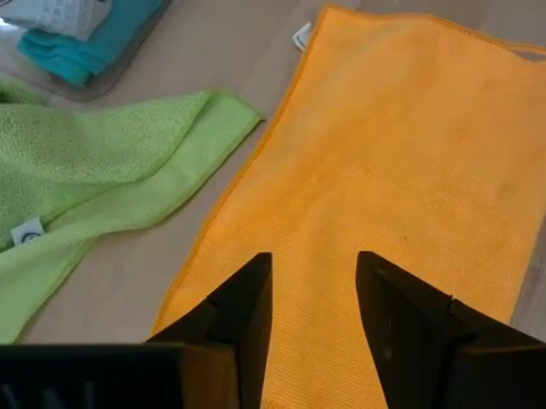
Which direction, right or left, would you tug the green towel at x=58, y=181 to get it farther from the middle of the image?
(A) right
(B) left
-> (B) left
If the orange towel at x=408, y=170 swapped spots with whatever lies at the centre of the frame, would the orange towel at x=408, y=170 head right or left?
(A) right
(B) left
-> (B) left
